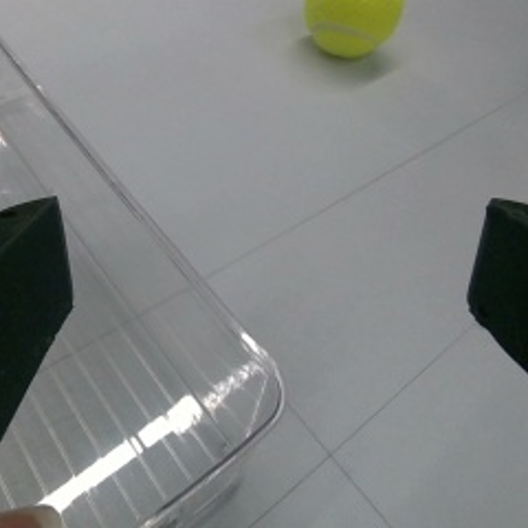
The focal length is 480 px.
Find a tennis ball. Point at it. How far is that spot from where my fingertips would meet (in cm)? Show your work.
Where the fingertips would meet: pixel (261, 243), depth: about 10.8 cm
Tennis ball: pixel (350, 25), depth: about 31.1 cm
Ahead = object depth - fingertip depth = 31.1 - 10.8 = 20.3 cm
Right of the fingertips: about 6.8 cm
Down from the fingertips: about -15.2 cm
Total distance = sqrt(ahead^2 + right^2 + down^2) = sqrt(20.3^2 + 6.8^2 + (-15.2)^2) = 26.3 cm
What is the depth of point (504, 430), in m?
0.19
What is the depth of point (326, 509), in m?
0.17
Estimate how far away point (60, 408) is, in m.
0.18
